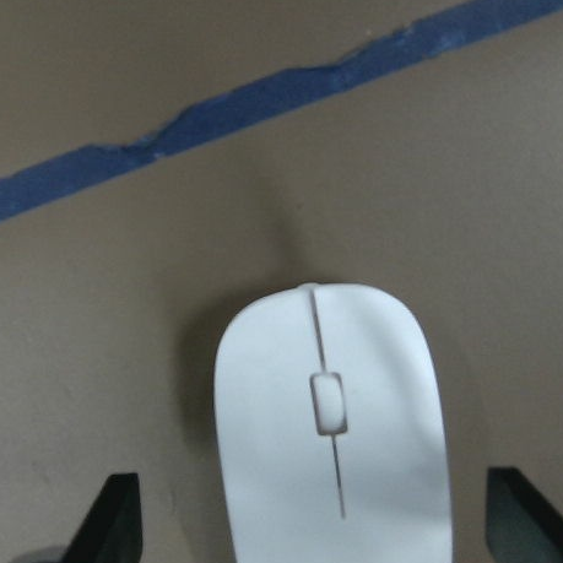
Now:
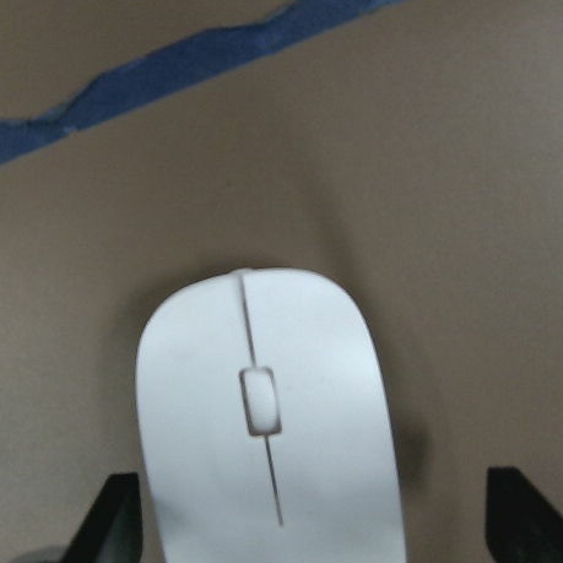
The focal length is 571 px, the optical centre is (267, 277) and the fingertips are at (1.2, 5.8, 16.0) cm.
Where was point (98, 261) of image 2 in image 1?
[178, 274]
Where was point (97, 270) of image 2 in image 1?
[176, 282]
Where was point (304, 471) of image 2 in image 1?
[366, 468]
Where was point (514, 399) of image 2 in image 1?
[547, 405]
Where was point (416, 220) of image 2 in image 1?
[466, 241]
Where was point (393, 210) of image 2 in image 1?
[445, 232]
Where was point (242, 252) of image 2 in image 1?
[308, 267]
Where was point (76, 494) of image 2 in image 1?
[142, 490]
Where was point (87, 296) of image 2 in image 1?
[166, 305]
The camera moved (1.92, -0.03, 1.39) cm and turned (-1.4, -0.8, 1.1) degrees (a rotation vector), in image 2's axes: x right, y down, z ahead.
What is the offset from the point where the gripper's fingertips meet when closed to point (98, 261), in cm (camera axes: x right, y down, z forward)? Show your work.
In image 1: (178, 274)
Lens distortion: small
With the camera's turn undone = (178, 274) rotated by (1.4, 0.8, -1.1) degrees = (186, 262)
Parallax in x = 186 − 98 = 88 px
Pixels from centre = 186 − 267 = -81 px
Depth = (focal length × move right − pixels from centre × move ahead) / parallax = (571 × 1.92 − (-81) × 1.39) / 88 = (1096.32 − (-112.59)) / 88 = 1208.91 / 88 = 13.7 cm
Right of the camera = (x − centre x) × depth / focal length = (98 − 267) × 13.7 / 571 = -4.1 cm
Down from the camera = (y − centre y) × depth / focal length = (261 − 277) × 13.7 / 571 = -0.4 cm
Offset = (right, down, depth) − fingertips = (-4.1, -0.4, 13.7) − (1.2, 5.8, 16.0) = (-5.3, -6.2, -2.3) cm
Would closing now pinch that exact spot? no
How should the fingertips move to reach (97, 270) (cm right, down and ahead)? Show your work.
In image 1: (176, 282)
Lens distortion: small
With the camera's turn undone = (176, 282) rotated by (1.4, 0.8, -1.1) degrees = (184, 270)
Parallax in x = 184 − 97 = 87 px
Pixels from centre = 184 − 267 = -83 px
Depth = (focal length × move right − pixels from centre × move ahead) / parallax = (571 × 1.92 − (-83) × 1.39) / 87 = (1096.32 − (-115.37)) / 87 = 1211.69 / 87 = 13.9 cm
Right of the camera = (x − centre x) × depth / focal length = (97 − 267) × 13.9 / 571 = -4.1 cm
Down from the camera = (y − centre y) × depth / focal length = (270 − 277) × 13.9 / 571 = -0.2 cm
Offset = (right, down, depth) − fingertips = (-4.1, -0.2, 13.9) − (1.2, 5.8, 16.0) = (-5.3, -6.0, -2.1) cm
Would closing now pinch that exact spot? no
